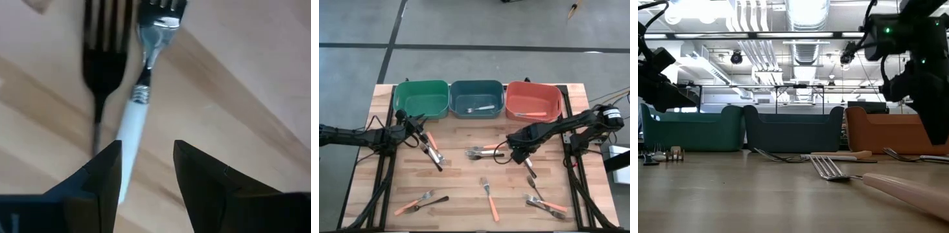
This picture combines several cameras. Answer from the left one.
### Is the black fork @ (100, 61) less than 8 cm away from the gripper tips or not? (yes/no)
yes

